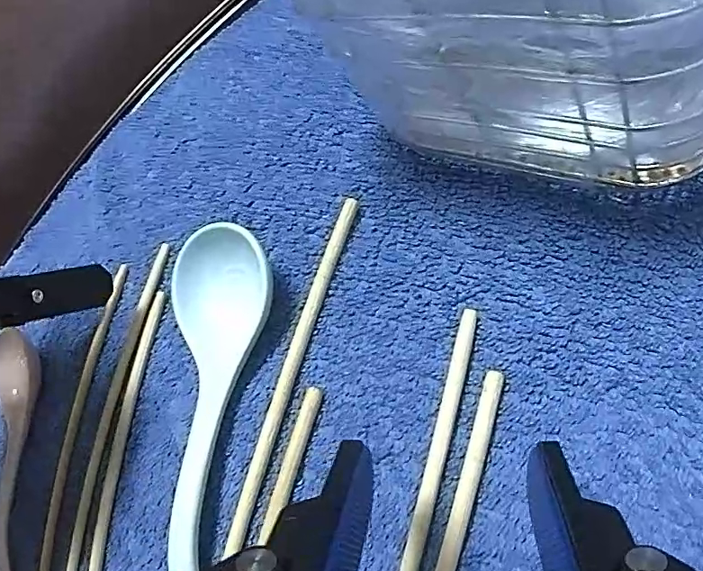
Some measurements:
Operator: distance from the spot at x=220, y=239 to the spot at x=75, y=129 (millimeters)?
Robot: 346 mm.
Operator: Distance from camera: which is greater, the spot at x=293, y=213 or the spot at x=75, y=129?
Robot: The spot at x=75, y=129.
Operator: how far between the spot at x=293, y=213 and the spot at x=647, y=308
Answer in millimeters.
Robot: 149 mm.
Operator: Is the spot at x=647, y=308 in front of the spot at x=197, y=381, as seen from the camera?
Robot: Yes.
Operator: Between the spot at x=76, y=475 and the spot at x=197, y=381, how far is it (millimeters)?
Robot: 93 mm.
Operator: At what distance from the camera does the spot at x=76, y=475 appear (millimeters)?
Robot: 241 mm.
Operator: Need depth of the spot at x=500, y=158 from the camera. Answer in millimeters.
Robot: 184 mm.
